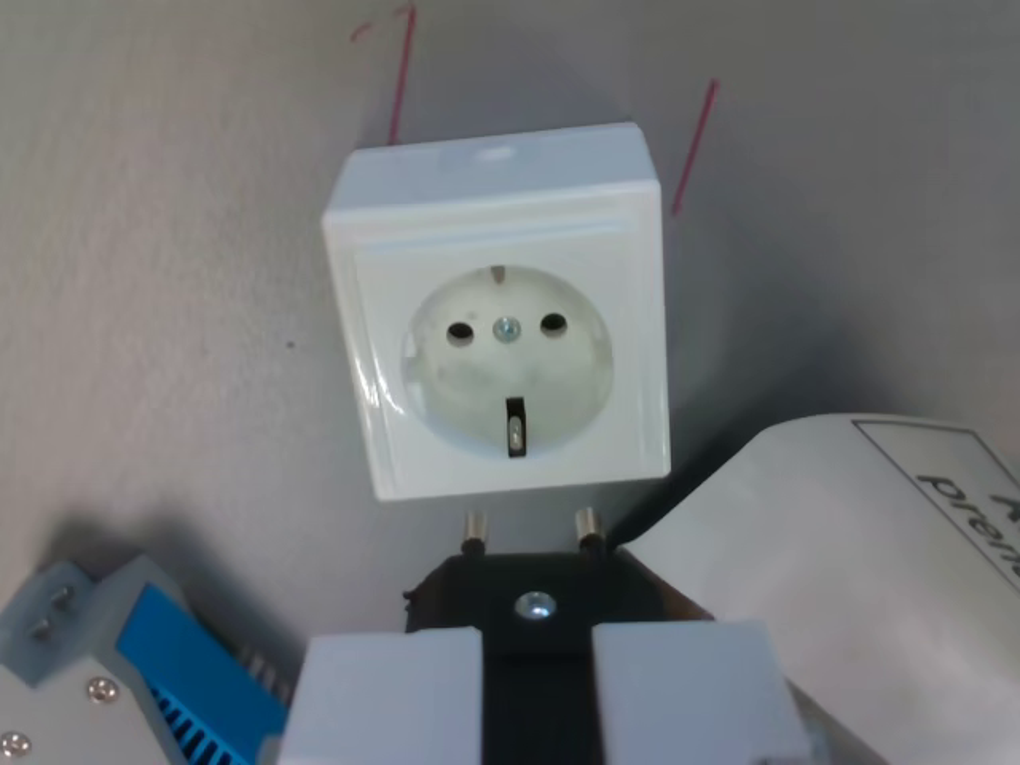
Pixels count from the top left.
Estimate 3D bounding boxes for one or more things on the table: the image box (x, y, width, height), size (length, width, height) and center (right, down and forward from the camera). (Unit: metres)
- white power socket: [324, 124, 345, 376], [0.062, 0.059, 0.051], [0.000, -0.017, 0.202] m

